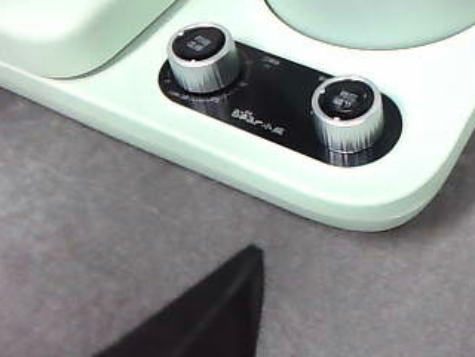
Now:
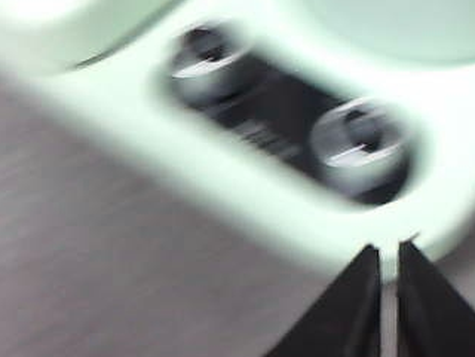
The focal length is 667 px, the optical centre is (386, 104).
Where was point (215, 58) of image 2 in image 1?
[206, 56]
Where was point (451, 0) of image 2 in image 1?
out of view
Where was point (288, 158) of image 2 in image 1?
[282, 133]
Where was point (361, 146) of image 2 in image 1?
[342, 115]
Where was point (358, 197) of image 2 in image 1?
[344, 161]
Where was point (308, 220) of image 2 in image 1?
[301, 185]
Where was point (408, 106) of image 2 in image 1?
[381, 83]
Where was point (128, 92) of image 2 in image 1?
[129, 96]
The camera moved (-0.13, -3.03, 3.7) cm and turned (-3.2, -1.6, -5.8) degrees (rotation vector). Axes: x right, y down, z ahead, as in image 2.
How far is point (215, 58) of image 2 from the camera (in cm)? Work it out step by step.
In image 1: (206, 56)
Lens distortion: small
Corrected for the turn = (206, 56) rotated by (3.2, 1.6, 5.8) degrees = (232, 2)
Parallax in y = 2 - 58 = -56 px
Pixels from centre = 2 - 104 = -102 px
Depth = (focal length * move down - pixels from centre * move ahead) / parallax = (667 * (-3.03) - (-102) * 3.7) / (-56) = (-2021.01 - (-377.4)) / (-56) = -1643.61 / (-56) = 29.4 cm
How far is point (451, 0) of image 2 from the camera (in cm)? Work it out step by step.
In image 1: out of view, so can't triangulate
Estimated depth ~ 28.5 cm
